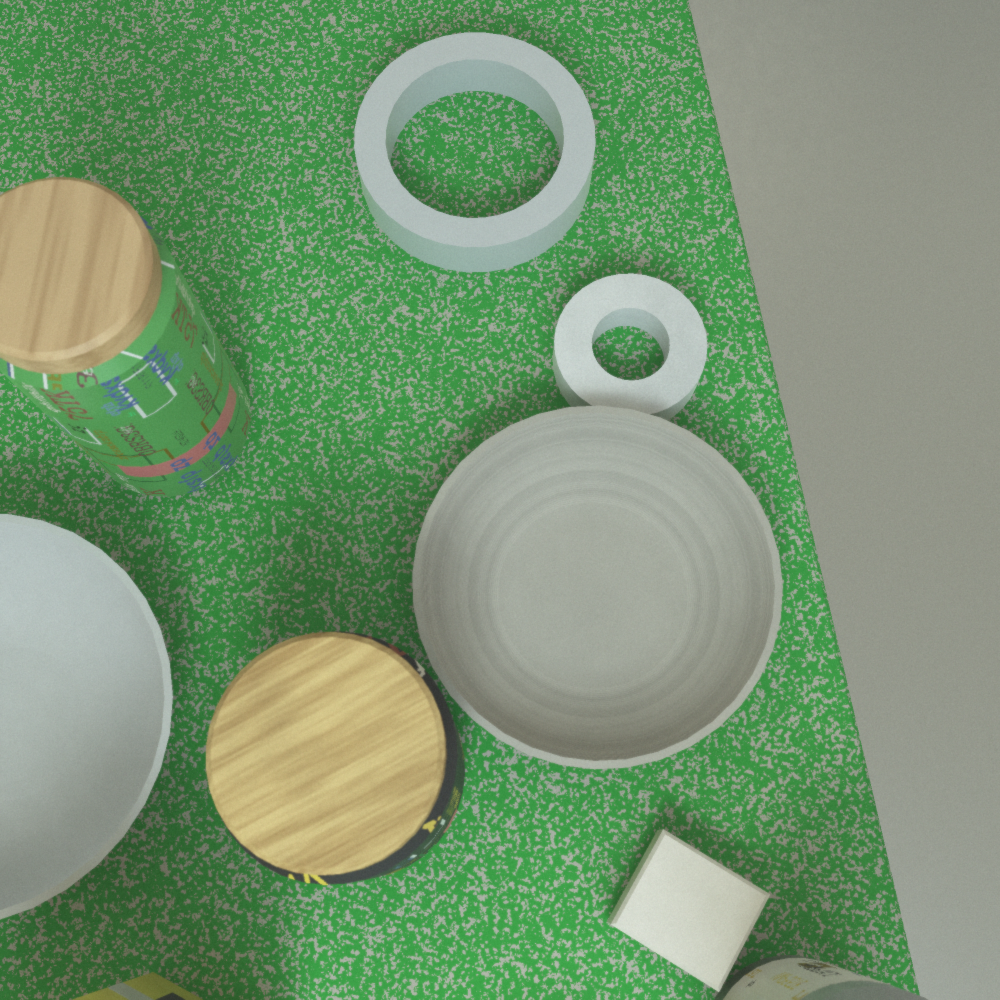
Query: which is nearer, the spot at pixel [813, 984] or the spot at pixel [142, 201]
Answer in a sentence.
Result: The spot at pixel [813, 984] is in front.
Query: which is nearer, the jar near [334, 759] or the spot at pixel [688, 744]
Answer in a sentence.
Result: The jar near [334, 759] is in front.
Query: which is nearer, the spot at pixel [276, 773] or the spot at pixel [487, 507]
Answer in a sentence.
Result: The spot at pixel [276, 773] is in front.
